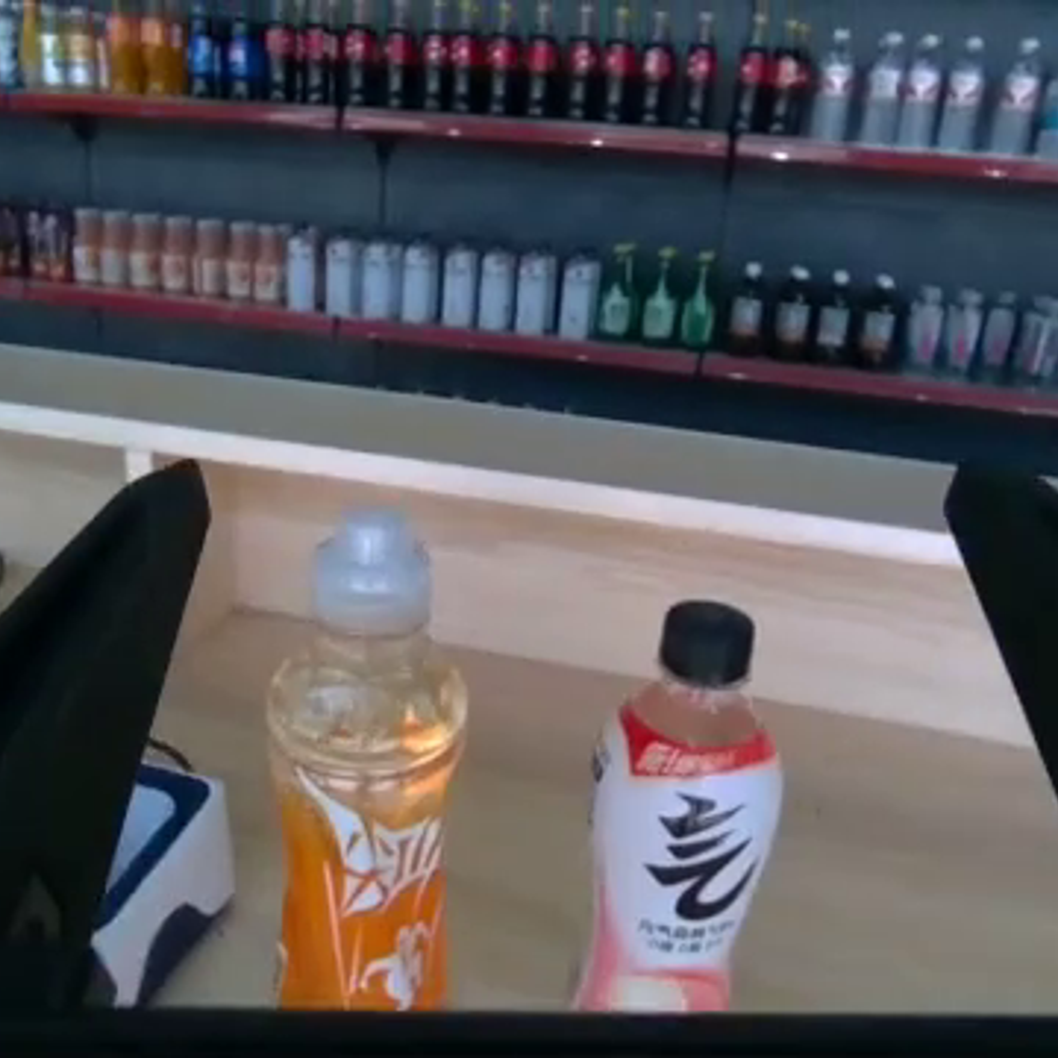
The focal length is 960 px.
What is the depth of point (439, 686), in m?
0.34
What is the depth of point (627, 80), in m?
2.01
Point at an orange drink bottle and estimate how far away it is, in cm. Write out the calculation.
Position in the image: (362, 692)
Opposite edges: (271, 761), (456, 761)
Apparent span = 456 - 271 = 185 px
True span ≈ 6.3 cm
Distance from the camera = focal length × true span / apparent span = 960 × 6.3 / 185 = 32.7 cm
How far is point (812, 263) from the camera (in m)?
2.07
